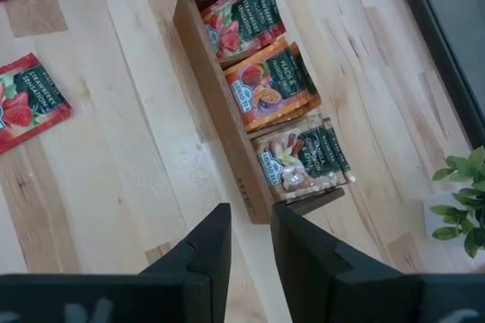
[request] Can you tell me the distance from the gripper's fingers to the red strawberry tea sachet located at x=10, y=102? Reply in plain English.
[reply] Measured from the fingertips, the red strawberry tea sachet located at x=10, y=102 is 250 mm away.
